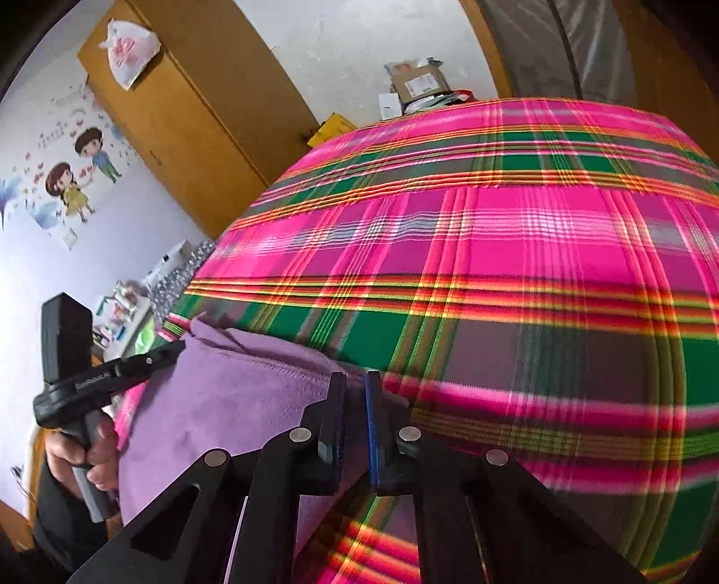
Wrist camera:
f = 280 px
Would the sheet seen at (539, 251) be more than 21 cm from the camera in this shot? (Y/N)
N
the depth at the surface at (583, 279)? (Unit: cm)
11.6
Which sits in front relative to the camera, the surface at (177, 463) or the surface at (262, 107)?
surface at (177, 463)
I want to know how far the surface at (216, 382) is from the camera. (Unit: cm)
14.4
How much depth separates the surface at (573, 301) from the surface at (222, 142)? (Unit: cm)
78.2
